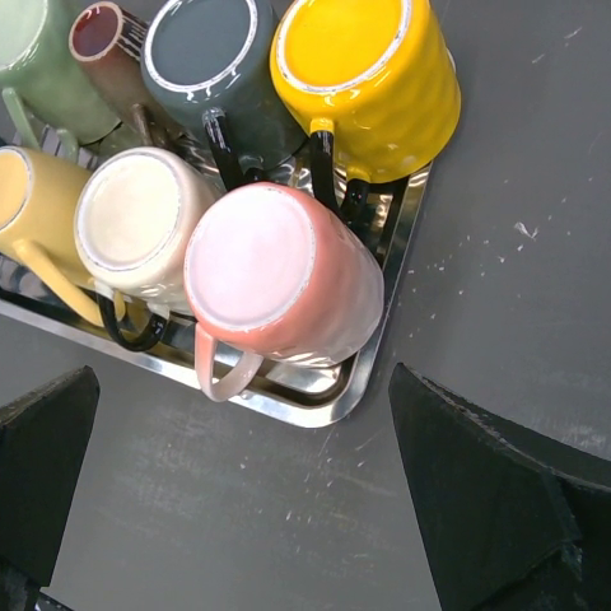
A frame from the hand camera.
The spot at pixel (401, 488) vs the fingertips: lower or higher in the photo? Lower
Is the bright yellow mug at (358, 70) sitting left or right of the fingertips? Right
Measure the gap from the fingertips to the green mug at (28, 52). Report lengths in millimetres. 299mm
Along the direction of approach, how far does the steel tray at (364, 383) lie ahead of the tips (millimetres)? 76mm
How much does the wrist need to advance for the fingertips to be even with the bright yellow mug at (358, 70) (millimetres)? 157mm
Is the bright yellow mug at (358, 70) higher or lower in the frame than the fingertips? Higher
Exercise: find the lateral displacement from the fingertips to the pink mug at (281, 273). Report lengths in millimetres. Right by 16mm
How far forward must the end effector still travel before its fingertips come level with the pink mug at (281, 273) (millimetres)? 78mm
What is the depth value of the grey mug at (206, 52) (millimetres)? 275mm
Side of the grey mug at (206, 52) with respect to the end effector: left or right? Left
